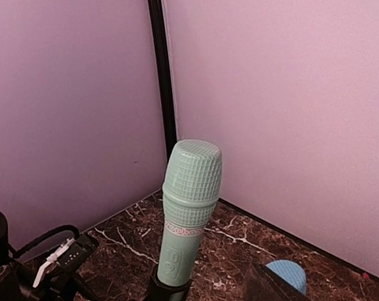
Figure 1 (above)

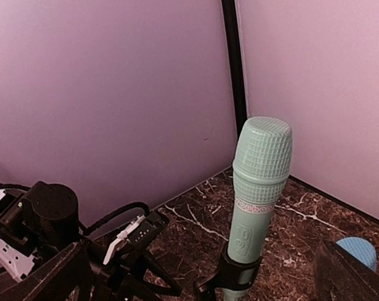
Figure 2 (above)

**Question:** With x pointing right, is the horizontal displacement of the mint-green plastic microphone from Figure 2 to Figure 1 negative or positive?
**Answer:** negative

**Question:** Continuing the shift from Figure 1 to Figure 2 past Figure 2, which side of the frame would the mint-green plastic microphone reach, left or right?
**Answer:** right

